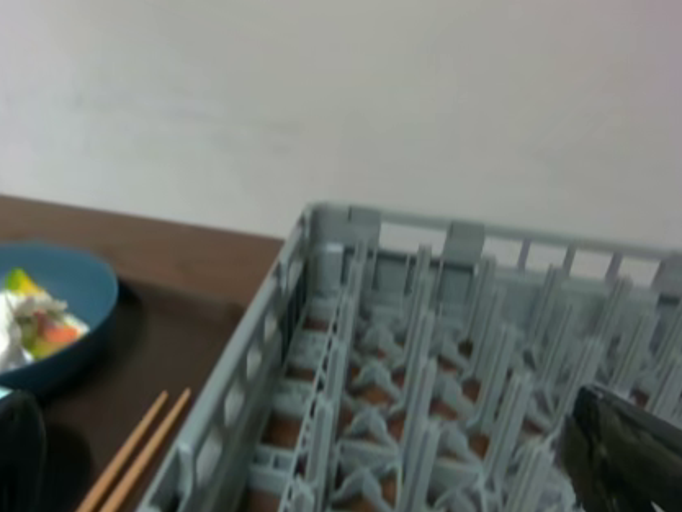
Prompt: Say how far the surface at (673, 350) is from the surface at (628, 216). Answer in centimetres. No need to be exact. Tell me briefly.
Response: The surface at (673, 350) and the surface at (628, 216) are 16 cm apart.

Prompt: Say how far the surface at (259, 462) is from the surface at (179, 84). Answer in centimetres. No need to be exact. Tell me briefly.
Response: The surface at (259, 462) and the surface at (179, 84) are 44 cm apart.

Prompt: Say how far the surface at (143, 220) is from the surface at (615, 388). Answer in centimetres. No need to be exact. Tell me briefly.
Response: The surface at (143, 220) and the surface at (615, 388) are 54 cm apart.

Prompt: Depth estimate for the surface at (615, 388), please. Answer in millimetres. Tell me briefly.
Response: The surface at (615, 388) sits 439 mm from the camera.

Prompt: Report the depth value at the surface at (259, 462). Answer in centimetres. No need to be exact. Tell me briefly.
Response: The z-distance from the camera to the surface at (259, 462) is 34 cm.

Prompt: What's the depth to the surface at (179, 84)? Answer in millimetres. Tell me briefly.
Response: The distance from the camera to the surface at (179, 84) is 590 mm.

